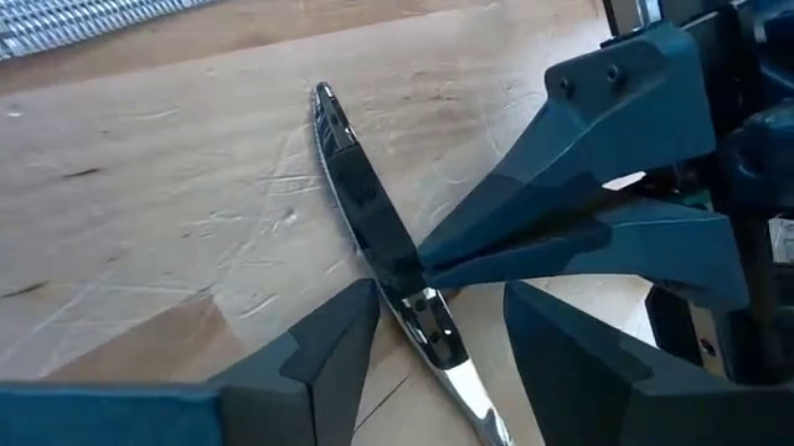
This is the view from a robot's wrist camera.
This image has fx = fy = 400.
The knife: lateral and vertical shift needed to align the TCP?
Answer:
About 6 millimeters left and 3 millimeters down.
